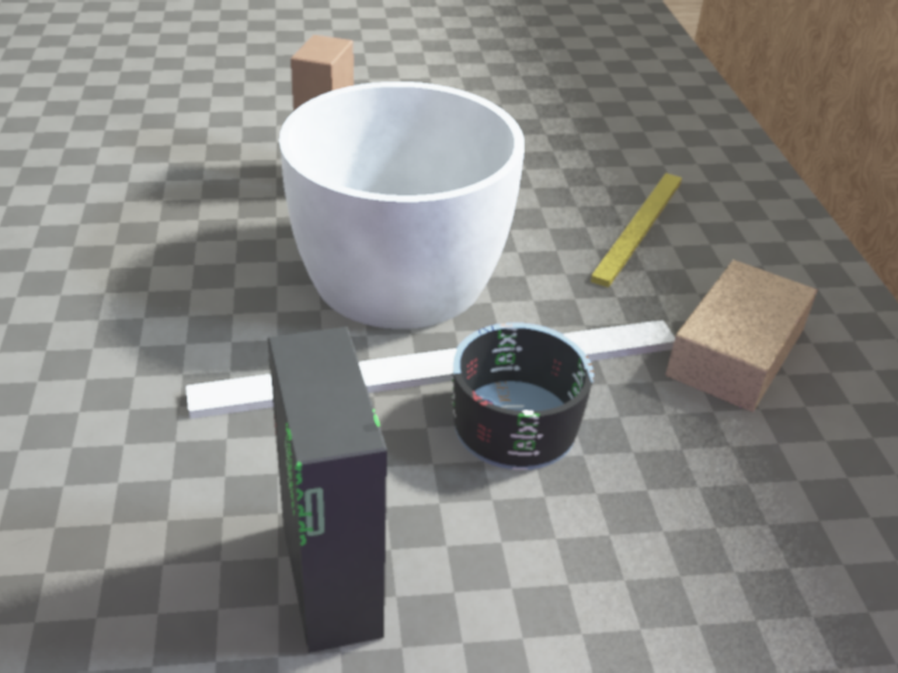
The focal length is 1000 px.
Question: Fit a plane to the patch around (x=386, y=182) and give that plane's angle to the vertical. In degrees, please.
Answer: About 13 degrees.

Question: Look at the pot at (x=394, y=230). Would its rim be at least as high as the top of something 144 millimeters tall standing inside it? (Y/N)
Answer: N.

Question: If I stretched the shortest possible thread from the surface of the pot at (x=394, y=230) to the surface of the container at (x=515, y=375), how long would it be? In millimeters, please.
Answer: About 40 millimeters.

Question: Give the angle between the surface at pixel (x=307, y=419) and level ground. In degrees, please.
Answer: About 0 degrees.

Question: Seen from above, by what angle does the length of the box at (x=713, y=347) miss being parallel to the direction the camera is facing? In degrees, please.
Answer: About 30 degrees.

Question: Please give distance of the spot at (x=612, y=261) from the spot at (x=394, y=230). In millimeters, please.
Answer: About 160 millimeters.

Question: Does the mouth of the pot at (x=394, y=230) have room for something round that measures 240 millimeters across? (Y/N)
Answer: N.

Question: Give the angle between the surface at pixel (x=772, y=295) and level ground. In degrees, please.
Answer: About 0 degrees.

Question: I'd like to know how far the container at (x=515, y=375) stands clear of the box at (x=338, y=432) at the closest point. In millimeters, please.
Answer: About 63 millimeters.

